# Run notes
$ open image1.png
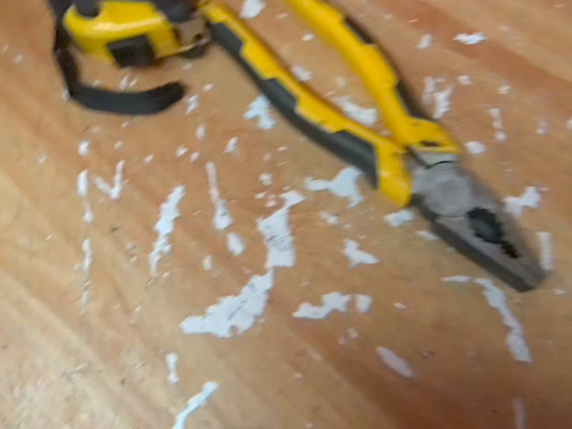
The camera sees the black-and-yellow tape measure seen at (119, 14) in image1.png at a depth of 7.7 inches.
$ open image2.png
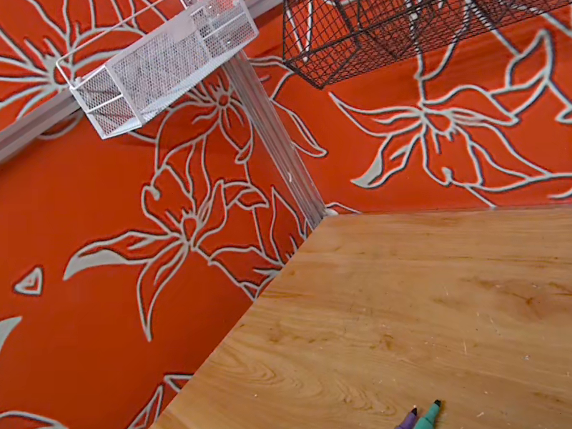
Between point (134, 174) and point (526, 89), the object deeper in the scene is point (134, 174).
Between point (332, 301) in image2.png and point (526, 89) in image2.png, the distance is 14.4 inches.
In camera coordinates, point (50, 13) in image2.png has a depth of 26.3 inches.
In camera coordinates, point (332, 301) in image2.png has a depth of 28.5 inches.
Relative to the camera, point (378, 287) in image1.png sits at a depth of 7.8 inches.
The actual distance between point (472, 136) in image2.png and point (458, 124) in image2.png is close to 1.0 inches.
